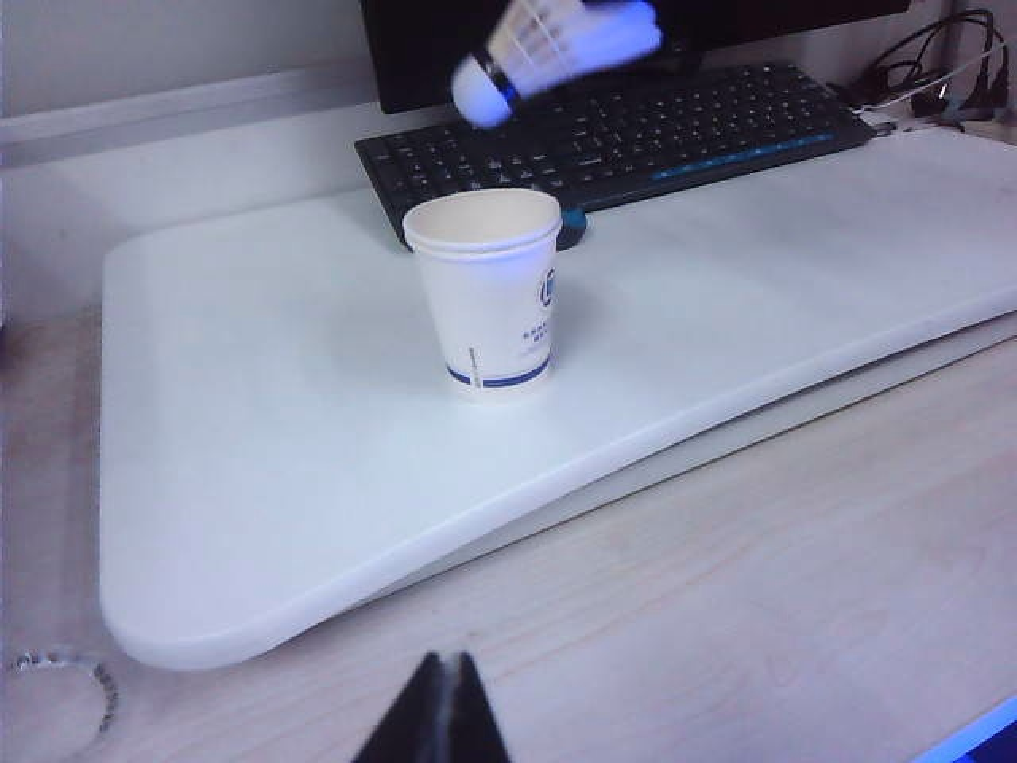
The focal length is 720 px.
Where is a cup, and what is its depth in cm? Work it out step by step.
Location: (485, 291)
Opposite edges: (477, 191), (505, 387)
Size in the image = sqrt((505 - 477)^2 + (387 - 191)^2) = 198 px
Real size ≈ 9.6 cm
Distance from the camera = focal length * real size / size in the image = 720 * 9.6 / 198 = 34.9 cm
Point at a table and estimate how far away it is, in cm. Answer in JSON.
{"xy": [286, 429], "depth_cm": 36.4}
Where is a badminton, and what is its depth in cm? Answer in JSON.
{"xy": [549, 48], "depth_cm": 30.8}
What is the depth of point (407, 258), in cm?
53.4
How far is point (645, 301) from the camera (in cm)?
44.9
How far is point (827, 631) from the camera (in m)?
0.31
